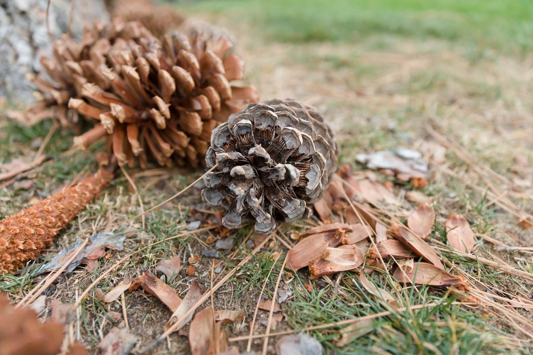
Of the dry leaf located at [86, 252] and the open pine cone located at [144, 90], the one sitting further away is the open pine cone.
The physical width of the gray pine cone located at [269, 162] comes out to 0.082 m.
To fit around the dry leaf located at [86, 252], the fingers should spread 0.019 m.
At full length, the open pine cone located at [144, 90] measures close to 0.159 m.
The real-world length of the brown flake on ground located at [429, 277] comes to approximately 0.040 m.
